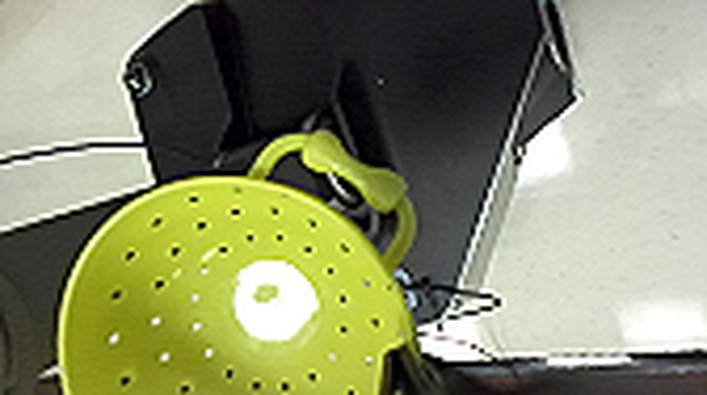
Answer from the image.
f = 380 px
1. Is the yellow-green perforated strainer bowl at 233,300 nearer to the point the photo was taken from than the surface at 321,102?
yes
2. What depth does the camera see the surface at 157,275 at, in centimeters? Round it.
14 centimeters
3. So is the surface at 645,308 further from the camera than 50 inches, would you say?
no
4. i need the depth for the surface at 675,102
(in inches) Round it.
22 inches
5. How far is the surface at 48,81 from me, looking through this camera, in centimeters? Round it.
125 centimeters
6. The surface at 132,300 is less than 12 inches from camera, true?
yes
